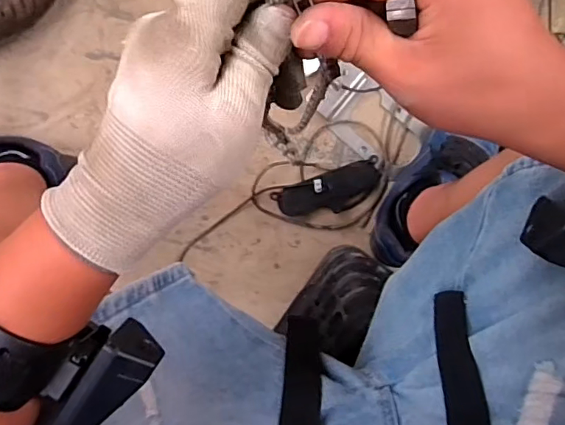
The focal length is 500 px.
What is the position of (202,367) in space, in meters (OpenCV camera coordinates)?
(-0.064, 0.126, 0.424)

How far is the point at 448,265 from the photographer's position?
0.437m

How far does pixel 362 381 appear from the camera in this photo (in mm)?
467

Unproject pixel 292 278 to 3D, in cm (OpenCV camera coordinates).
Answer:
(1.8, 10.6, 83.4)

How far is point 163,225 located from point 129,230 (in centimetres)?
1.5

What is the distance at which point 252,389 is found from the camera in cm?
43.6

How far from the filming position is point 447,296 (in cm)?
40.8

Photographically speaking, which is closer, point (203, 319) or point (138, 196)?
point (138, 196)

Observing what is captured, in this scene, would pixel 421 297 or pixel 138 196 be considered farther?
pixel 421 297

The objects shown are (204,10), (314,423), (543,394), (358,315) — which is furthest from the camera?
(358,315)

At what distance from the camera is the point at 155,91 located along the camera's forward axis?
205 millimetres

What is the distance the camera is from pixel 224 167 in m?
0.223

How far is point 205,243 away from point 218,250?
0.024 metres

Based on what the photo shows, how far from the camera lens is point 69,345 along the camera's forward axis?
267 millimetres

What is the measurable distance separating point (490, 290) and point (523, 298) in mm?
26

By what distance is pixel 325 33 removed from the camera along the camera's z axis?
207 millimetres

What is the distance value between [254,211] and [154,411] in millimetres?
462

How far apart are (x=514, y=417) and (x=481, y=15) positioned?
0.320 m

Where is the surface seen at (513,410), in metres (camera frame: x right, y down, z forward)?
(0.175, 0.149, 0.386)

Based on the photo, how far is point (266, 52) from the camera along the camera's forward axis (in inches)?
8.65

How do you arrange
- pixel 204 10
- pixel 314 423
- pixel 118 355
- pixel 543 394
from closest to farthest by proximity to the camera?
pixel 204 10 < pixel 118 355 < pixel 543 394 < pixel 314 423

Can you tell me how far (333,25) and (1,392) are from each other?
224 millimetres

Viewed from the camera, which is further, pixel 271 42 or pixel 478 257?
pixel 478 257
